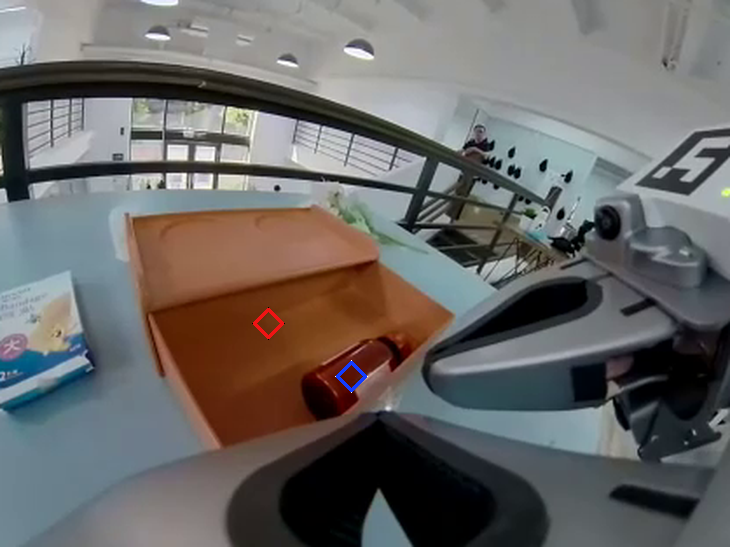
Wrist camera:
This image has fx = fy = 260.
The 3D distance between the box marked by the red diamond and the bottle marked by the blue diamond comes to four inches.
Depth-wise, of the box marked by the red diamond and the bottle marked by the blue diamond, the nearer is the bottle.
